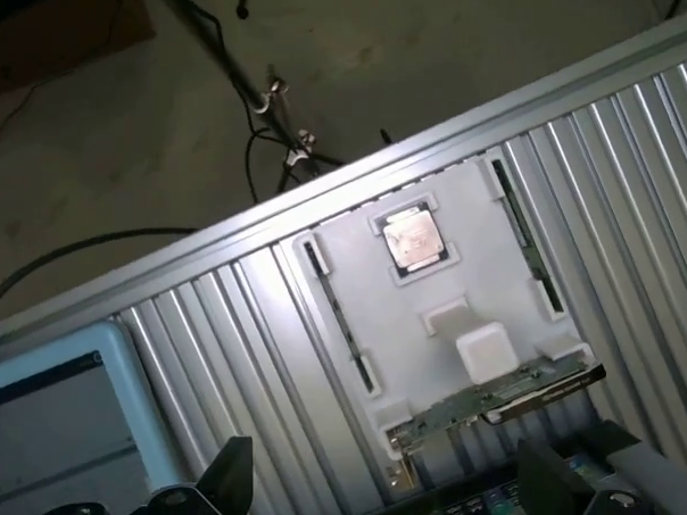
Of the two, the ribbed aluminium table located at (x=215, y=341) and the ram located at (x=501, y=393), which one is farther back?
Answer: the ribbed aluminium table
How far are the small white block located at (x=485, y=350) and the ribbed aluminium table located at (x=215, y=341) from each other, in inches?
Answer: 9.9 inches
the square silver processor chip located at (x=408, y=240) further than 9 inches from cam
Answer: yep
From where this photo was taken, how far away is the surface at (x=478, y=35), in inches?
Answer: 48.8 inches
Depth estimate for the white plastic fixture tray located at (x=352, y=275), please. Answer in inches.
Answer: 15.4 inches
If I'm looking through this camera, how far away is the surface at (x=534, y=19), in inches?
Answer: 48.4 inches
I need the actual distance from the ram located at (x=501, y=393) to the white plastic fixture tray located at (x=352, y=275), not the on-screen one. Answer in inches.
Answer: 6.0 inches
